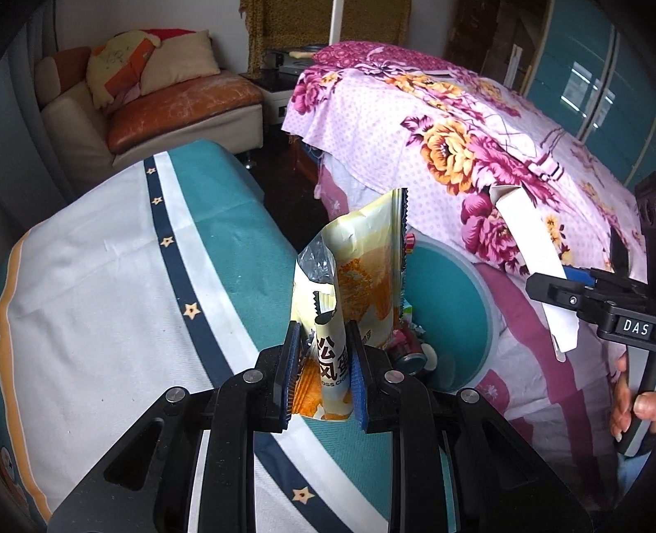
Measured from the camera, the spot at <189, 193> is 28.1 cm away.
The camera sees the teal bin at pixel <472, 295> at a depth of 33.5 cm.
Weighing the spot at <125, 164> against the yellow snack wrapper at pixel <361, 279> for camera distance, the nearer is the yellow snack wrapper at pixel <361, 279>.
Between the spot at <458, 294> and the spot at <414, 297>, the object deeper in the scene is the spot at <414, 297>.
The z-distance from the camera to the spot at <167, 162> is 32.0 cm.
